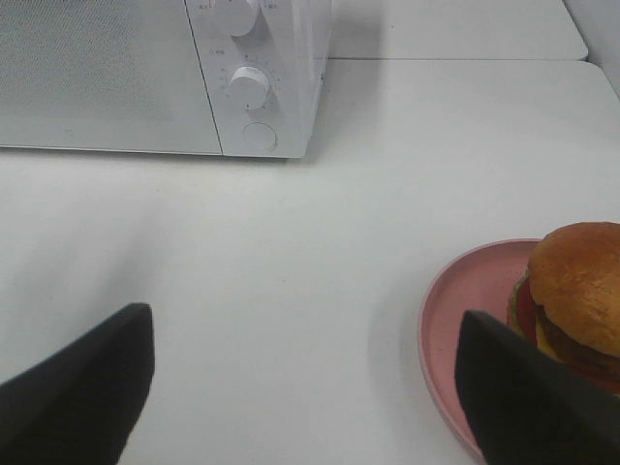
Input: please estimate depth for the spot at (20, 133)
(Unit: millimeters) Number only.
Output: 539
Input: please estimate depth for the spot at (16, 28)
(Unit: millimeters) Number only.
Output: 446
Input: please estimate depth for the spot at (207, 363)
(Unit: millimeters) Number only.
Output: 385
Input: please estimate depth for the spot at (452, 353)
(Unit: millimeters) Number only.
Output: 360
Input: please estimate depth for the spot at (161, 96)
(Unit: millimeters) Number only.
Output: 488
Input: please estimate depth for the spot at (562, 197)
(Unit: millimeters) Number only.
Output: 466
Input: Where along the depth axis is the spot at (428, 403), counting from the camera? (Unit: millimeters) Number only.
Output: 345
